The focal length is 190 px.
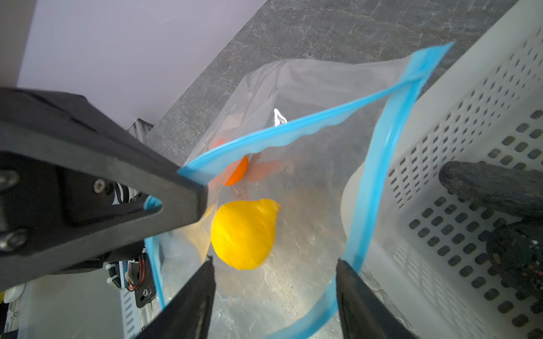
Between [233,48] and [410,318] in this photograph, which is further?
[233,48]

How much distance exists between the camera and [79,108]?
3.46 inches

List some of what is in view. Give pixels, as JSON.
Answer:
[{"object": "zipper", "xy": [294, 128]}]

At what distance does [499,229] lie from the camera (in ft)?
0.46

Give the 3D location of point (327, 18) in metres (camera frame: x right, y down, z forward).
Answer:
(0.092, -0.238, 0.335)

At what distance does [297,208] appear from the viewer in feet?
0.83

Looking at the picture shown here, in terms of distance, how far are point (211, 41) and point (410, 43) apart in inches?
16.87

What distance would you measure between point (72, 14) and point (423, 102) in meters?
0.56

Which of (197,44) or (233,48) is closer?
(233,48)

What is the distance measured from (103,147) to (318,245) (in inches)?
8.64

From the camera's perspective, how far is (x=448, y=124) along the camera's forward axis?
141mm

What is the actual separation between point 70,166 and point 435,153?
228mm

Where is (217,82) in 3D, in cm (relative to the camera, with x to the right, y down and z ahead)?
(-12.7, -16.5, 41.9)

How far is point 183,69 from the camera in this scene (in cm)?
49.3

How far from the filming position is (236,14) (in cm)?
46.5

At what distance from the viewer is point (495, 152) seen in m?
0.18

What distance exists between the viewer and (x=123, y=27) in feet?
1.28

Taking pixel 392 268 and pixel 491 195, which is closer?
pixel 392 268
